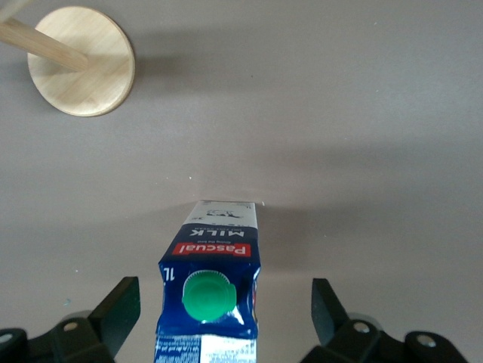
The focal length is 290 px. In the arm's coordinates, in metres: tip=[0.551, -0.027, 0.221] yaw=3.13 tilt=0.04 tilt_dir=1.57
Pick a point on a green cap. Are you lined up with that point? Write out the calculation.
Green cap: at (208, 293)
Spot straight below the gripper: (229, 267)
Error right in the image ≈ -0.013 m
Error up in the image ≈ -0.012 m
Image right, in the arm's axes = (cos(yaw), sin(yaw)) = (cos(3.13), sin(3.13)) = (-1.000, 0.012)
Image up, in the arm's axes = (-sin(yaw), cos(yaw)) = (-0.012, -1.000)
Move = error right × image right + error up × image up = -0.013 × (-1.000, 0.012) + (-0.012) × (-0.012, -1.000) = (0.013, 0.012) m
Goal = tip + move = (0.551, -0.027) + (0.013, 0.012) = (0.564, -0.015) m
Length of the move = √(0.013² + 0.012²) = 0.018 m
Lined up (within 0.02 m)? 0.018 < 0.02, so yes
